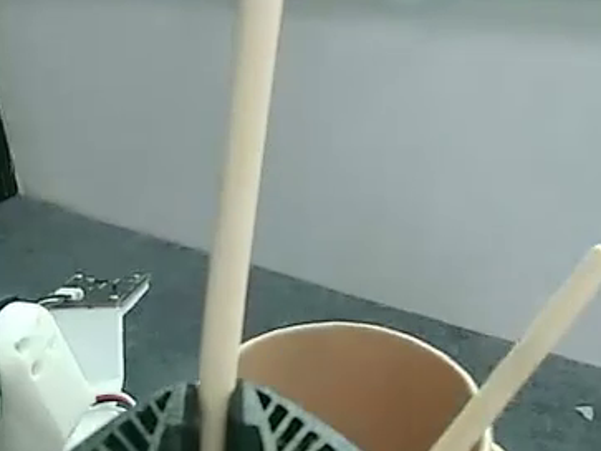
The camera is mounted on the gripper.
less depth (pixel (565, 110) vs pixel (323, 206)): pixel (565, 110)
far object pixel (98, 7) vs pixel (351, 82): pixel (98, 7)
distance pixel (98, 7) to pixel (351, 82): 246 mm
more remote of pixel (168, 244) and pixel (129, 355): pixel (168, 244)
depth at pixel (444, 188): 506 mm
